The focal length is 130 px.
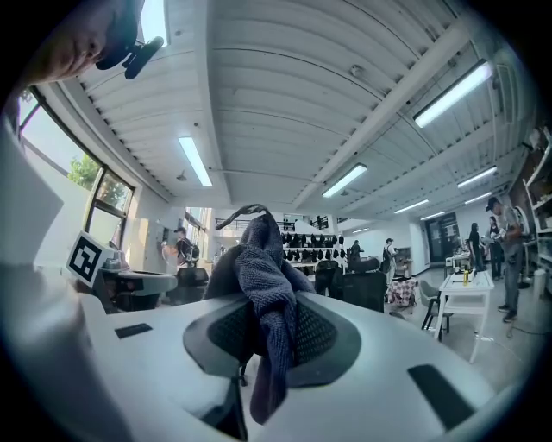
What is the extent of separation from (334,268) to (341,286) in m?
0.39

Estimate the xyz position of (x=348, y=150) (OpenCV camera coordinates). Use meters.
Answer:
(1.131, -1.162, 1.665)

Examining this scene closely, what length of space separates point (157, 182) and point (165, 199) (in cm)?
68.0

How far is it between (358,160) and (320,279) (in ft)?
7.55

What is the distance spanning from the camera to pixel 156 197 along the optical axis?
2.75m

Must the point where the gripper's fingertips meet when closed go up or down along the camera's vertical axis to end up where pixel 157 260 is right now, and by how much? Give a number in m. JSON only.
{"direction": "down", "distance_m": 0.713}

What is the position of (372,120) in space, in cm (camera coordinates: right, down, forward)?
(124.6, -136.1, 115.7)

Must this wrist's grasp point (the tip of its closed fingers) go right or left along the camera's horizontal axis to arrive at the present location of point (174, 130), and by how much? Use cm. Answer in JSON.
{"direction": "left", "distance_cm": 145.1}

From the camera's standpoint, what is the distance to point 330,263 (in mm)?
2233

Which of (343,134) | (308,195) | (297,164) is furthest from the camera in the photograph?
(308,195)

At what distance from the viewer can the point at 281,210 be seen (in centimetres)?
409.8

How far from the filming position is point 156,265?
2325 millimetres

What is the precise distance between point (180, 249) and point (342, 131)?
3.85 m

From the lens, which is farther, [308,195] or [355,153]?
[308,195]

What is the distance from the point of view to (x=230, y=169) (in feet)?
7.95

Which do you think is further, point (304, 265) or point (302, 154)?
point (304, 265)

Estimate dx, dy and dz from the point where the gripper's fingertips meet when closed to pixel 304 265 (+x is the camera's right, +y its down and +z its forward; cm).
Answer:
(77.5, 94.7, 317.5)

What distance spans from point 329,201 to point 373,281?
10.153 feet

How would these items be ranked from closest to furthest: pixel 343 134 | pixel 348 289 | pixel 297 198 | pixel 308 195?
pixel 348 289 → pixel 343 134 → pixel 308 195 → pixel 297 198

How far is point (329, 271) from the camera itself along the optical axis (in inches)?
86.73

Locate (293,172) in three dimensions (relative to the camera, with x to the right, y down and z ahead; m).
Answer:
(0.397, -1.133, 2.566)

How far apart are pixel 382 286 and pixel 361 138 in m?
1.89

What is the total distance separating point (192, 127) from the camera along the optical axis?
1385 millimetres

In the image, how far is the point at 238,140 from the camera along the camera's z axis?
1.73 meters

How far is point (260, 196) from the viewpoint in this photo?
3.63 metres

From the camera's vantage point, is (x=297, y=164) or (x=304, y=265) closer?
(x=297, y=164)

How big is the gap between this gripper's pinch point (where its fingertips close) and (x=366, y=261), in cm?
165.7
